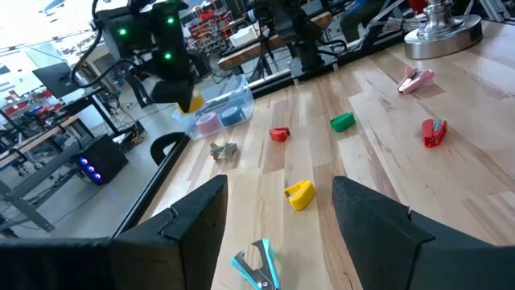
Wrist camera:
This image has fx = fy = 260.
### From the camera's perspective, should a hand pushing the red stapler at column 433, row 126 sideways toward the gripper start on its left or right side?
right

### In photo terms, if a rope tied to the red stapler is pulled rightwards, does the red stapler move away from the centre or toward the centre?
away from the centre

